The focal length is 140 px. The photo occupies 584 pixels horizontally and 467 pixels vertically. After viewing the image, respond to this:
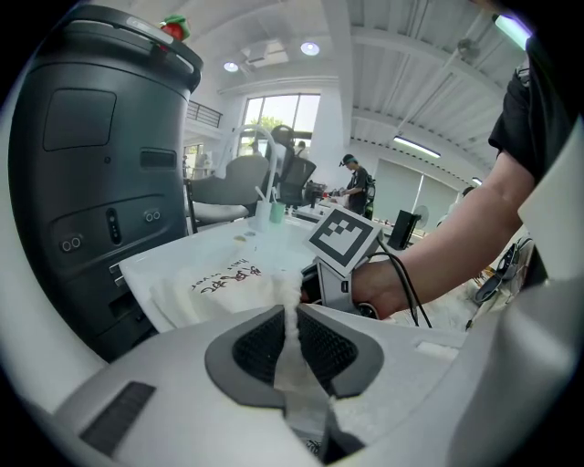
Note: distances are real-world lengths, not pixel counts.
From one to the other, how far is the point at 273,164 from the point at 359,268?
467 millimetres

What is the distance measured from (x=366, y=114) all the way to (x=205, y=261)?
368.3 cm

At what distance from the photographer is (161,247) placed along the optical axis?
0.251m

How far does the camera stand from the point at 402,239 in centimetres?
328.2

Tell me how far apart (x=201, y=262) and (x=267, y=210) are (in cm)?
31.1

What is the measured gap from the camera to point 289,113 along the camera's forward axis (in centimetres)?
434.8

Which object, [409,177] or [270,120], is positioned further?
[270,120]

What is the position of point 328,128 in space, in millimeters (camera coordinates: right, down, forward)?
(1261, -3563, 3845)

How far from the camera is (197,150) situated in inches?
177.81

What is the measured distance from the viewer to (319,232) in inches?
6.00

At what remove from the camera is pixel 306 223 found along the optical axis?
76.4 centimetres

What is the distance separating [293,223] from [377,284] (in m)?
0.616

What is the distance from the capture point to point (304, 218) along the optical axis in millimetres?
1130

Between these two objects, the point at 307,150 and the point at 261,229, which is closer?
the point at 261,229

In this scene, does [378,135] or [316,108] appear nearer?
[378,135]

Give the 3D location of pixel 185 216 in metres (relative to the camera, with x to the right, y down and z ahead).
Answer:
(-0.416, -0.073, 0.472)

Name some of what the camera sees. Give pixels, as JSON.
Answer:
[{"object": "dark cabinet", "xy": [90, 183]}]

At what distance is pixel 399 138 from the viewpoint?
2.456 m
